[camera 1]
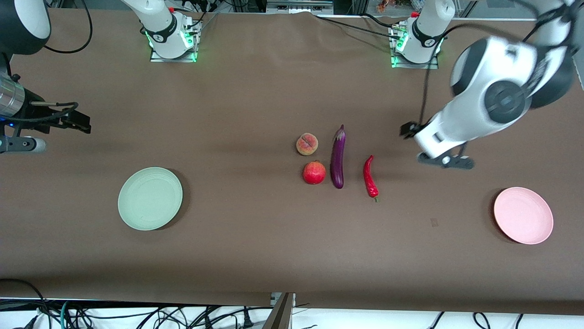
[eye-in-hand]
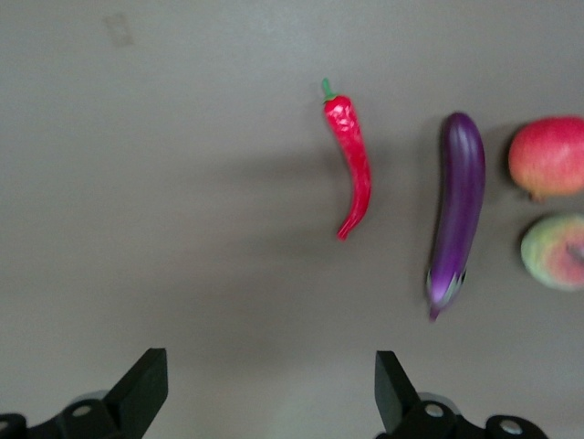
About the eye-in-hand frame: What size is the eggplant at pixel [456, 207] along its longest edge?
I'd put the eggplant at pixel [456, 207] at 216 mm.
